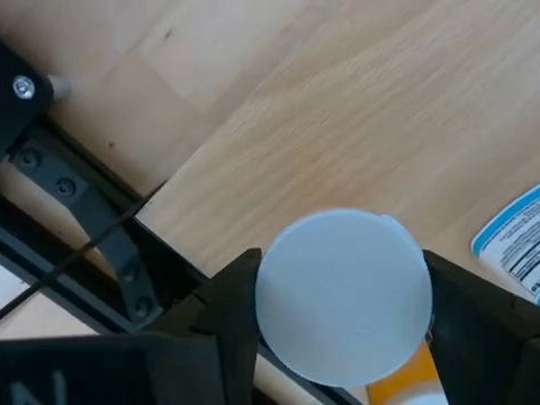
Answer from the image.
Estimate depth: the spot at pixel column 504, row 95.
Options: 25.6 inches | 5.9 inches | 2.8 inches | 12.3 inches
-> 5.9 inches
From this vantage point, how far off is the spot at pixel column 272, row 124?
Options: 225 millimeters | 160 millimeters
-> 160 millimeters
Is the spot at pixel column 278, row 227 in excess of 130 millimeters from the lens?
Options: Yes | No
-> Yes
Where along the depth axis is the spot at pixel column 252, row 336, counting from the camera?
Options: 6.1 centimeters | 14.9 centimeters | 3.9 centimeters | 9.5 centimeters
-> 9.5 centimeters
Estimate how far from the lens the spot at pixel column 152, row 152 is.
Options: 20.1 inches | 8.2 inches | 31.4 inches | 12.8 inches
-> 8.2 inches
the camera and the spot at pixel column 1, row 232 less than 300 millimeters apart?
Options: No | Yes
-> Yes
